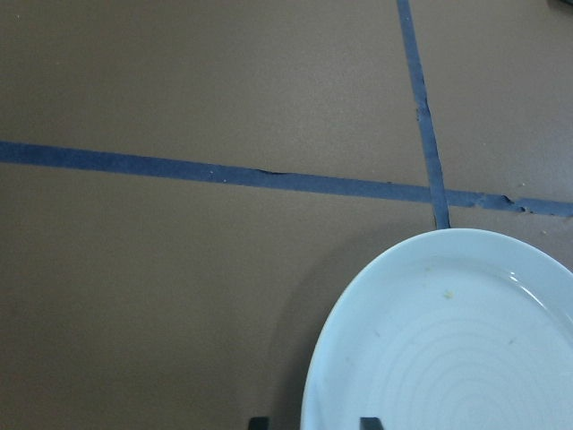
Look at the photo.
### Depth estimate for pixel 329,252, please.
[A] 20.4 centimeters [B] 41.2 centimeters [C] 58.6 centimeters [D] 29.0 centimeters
A

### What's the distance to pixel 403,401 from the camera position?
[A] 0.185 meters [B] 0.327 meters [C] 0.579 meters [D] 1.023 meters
A

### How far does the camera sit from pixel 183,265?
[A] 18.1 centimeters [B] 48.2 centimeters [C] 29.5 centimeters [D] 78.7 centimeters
A

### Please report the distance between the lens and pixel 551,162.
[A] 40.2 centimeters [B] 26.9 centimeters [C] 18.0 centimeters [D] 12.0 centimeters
B

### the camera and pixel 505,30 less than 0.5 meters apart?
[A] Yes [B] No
A

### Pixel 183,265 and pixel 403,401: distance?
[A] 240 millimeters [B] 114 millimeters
B

